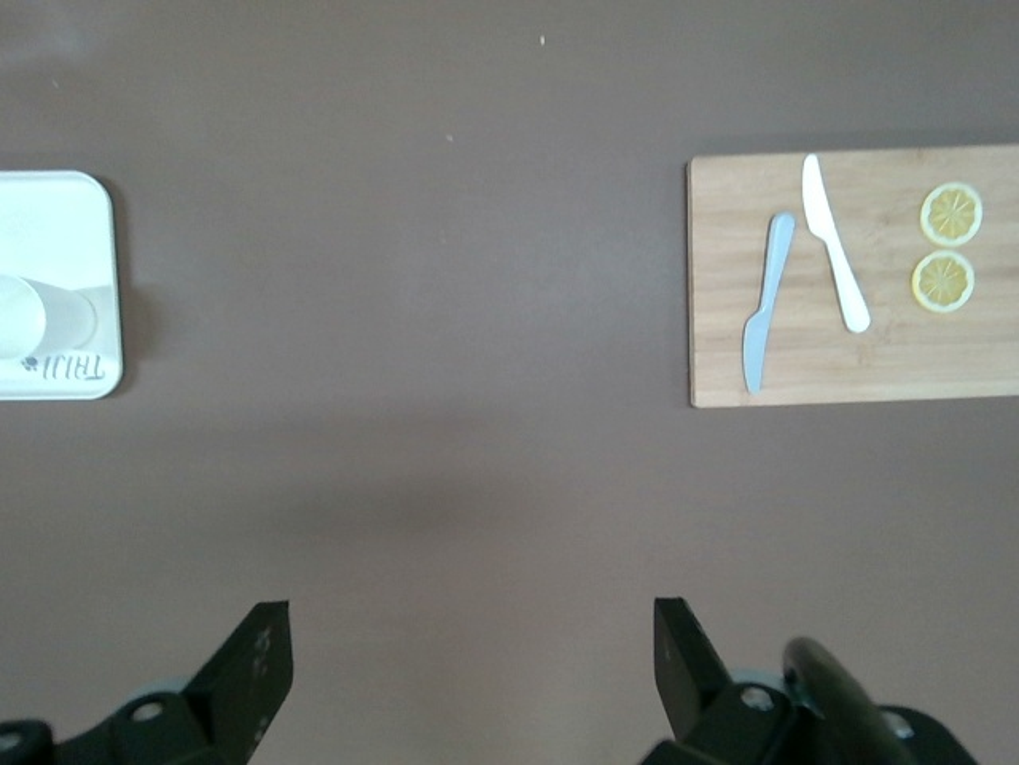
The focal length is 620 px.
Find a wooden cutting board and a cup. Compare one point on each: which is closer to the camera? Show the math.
Wooden cutting board: at (914, 354), depth ≈ 60.4 cm
Cup: at (43, 317), depth ≈ 53.0 cm
Comparison: 53.0 < 60.4
Closer: cup
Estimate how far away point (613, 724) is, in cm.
64.7
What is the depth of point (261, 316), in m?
0.611
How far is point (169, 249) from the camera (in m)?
0.606
